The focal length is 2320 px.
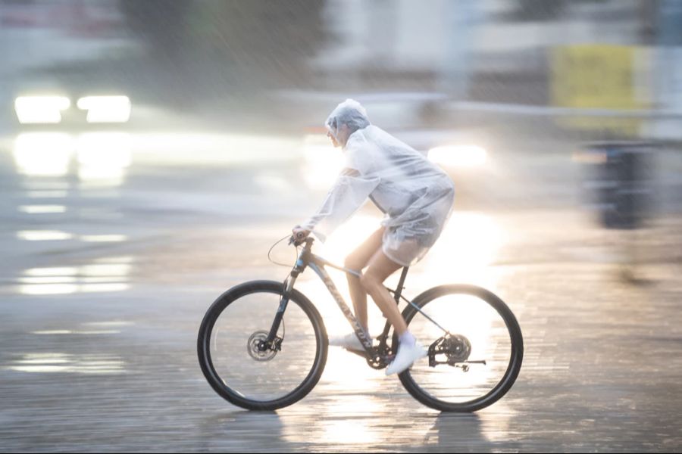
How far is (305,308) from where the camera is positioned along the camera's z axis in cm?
1281

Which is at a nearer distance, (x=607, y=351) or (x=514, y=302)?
(x=607, y=351)

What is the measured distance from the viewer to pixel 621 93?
47750mm

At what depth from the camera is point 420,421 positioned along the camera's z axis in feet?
41.1

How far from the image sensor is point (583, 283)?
20719 millimetres

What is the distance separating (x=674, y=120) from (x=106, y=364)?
40.6 meters

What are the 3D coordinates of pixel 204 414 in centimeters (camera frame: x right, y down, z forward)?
(-75, 103, 1270)

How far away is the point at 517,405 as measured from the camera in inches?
513

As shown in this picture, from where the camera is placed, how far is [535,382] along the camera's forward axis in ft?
46.1

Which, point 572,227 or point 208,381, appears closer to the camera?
point 208,381

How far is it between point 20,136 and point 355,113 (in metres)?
45.0

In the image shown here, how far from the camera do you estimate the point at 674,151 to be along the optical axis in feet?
170

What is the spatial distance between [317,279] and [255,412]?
7962 mm

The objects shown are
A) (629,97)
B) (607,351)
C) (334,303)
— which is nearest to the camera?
(607,351)

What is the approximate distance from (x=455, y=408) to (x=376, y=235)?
1065 mm

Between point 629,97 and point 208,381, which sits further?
point 629,97

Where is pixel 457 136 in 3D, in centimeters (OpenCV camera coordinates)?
(156, -121, 3105)

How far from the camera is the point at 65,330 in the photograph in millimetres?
17000

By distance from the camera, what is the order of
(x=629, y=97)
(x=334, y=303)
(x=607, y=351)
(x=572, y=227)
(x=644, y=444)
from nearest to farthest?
(x=644, y=444), (x=607, y=351), (x=334, y=303), (x=572, y=227), (x=629, y=97)

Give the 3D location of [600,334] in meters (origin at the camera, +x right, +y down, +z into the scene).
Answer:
(1.88, 0.78, 16.81)

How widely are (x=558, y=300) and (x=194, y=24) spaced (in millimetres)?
59991

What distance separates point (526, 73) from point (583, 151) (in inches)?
1988

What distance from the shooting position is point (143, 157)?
4797 centimetres
